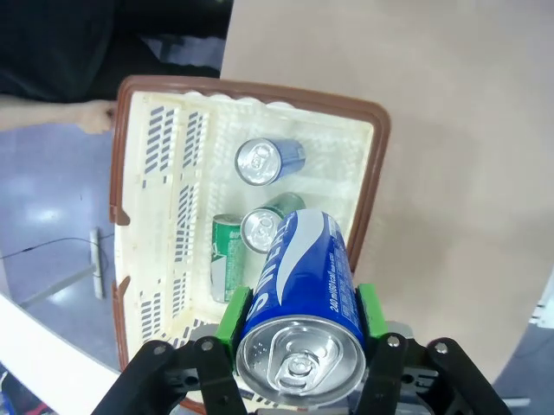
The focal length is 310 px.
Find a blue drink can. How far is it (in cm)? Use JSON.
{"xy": [300, 358], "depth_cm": 10.5}
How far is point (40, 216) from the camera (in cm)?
184.5
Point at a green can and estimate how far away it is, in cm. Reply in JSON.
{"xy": [228, 245], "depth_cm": 44.3}
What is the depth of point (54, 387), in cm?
86.0
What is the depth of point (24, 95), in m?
0.44
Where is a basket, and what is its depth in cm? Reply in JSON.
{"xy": [182, 127], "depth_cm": 38.4}
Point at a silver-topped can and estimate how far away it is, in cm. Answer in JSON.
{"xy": [264, 160], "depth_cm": 31.9}
